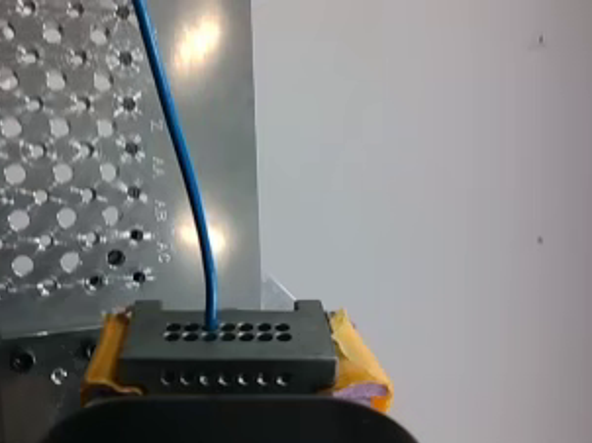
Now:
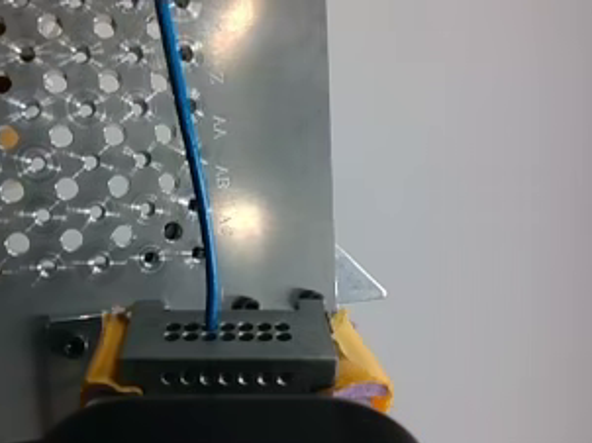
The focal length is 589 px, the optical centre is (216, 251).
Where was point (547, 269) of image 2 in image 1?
[453, 292]
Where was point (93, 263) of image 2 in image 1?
[42, 286]
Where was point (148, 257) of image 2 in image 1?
[92, 281]
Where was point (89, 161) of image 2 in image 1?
[39, 196]
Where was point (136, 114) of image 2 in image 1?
[83, 156]
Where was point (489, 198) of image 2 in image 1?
[400, 230]
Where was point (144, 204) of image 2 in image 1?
[89, 234]
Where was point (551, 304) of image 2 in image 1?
[457, 323]
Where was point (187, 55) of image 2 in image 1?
[129, 105]
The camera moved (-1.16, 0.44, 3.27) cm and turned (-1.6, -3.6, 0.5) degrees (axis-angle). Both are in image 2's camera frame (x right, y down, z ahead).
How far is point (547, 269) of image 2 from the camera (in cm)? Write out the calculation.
Same point in image 1: (453, 292)
Lens distortion: small
Corrected for the turn = (453, 292) rotated by (1.6, 3.6, -0.5) degrees = (497, 274)
Disparity in x = 497 - 547 = -50 px
Pixels from centre = 497 - 216 = 281 px
Depth = (focal length * move right - pixels from centre * move ahead) / disparity = (589 * (-1.16) - 281 * 3.27) / (-50) = (-683.24 - 918.87) / (-50) = -1602.11 / (-50) = 32.0 cm
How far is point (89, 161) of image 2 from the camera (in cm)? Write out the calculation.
Same point in image 1: (39, 196)
Lens distortion: small
Corrected for the turn = (39, 196) rotated by (1.6, 3.6, -0.5) degrees = (78, 182)
Disparity in y = 182 - 161 = 21 px
Pixels from centre = 182 - 251 = -69 px
Depth = (focal length * move down - pixels from centre * move ahead) / disparity = (589 * 0.44 - (-69) * 3.27) / 21 = (259.16 - (-225.63)) / 21 = 484.79 / 21 = 23.1 cm
